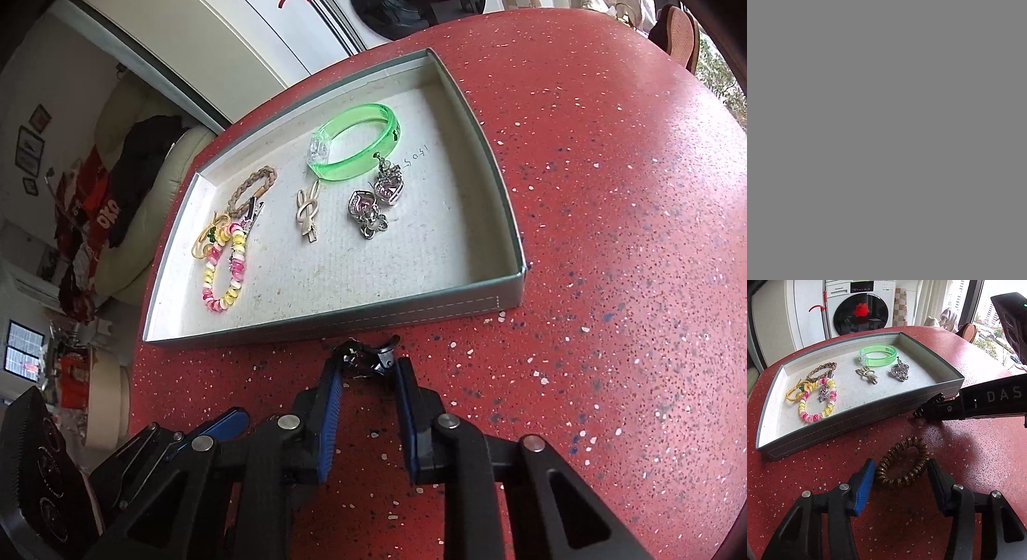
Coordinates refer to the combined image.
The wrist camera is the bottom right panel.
greater camera distance (the point at (961, 322), the red speckled worktop near (975, 456)) - the point at (961, 322)
distance from camera to the point at (848, 430) - 5.7 inches
Distance (the point at (848, 430), the red speckled worktop near (975, 456)) - 6.0 inches
far object the point at (964, 336) vs the point at (857, 527) - the point at (964, 336)
depth reading for the point at (959, 356) - 11.1 inches
the point at (935, 354) camera depth - 7.9 inches
distance between the point at (857, 527) and the point at (935, 354) - 10.4 inches
range to the point at (920, 404) - 6.5 inches
